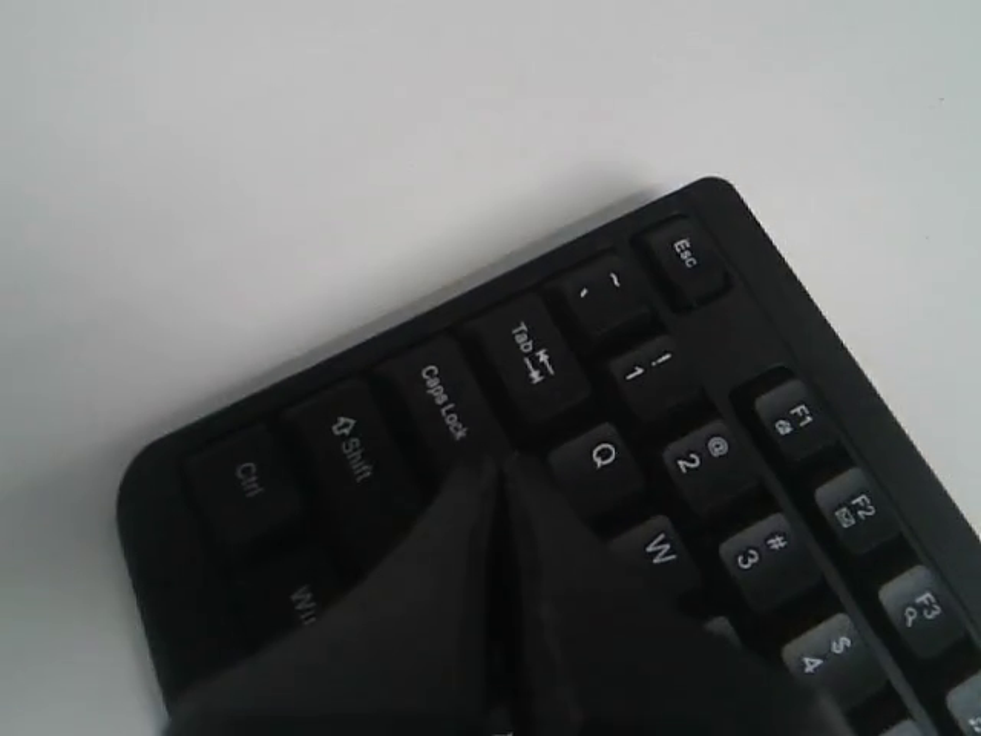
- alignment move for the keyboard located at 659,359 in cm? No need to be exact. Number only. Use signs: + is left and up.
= [-3, +2]
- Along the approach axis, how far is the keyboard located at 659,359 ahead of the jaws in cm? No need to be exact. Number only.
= 3
